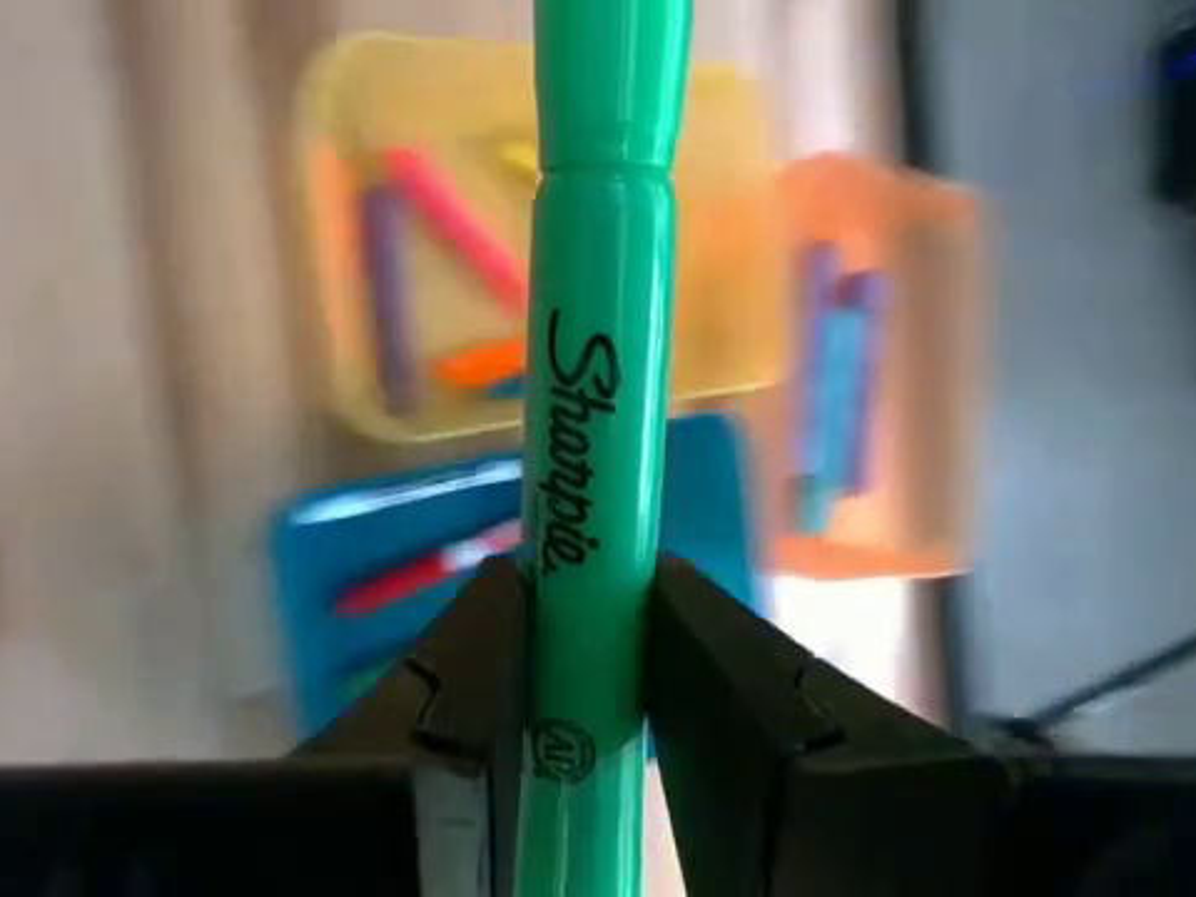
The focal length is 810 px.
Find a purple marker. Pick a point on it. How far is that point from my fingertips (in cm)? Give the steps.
Where the fingertips would meet: at (576, 590), depth: about 10.9 cm
Purple marker: at (382, 200), depth: about 31.1 cm
Ahead = object depth - fingertip depth = 31.1 - 10.9 = 20.2 cm
Right of the fingertips: about -5.5 cm
Down from the fingertips: about -11.5 cm
Total distance = sqrt(ahead^2 + right^2 + down^2) = sqrt(20.2^2 + (-5.5)^2 + (-11.5)^2) = 23.9 cm
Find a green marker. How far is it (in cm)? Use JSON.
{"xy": [609, 41], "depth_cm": 8.2}
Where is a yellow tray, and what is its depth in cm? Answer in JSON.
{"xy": [399, 90], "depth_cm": 31.1}
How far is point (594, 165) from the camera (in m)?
0.085
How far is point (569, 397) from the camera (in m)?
0.088
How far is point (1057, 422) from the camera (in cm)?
199.2
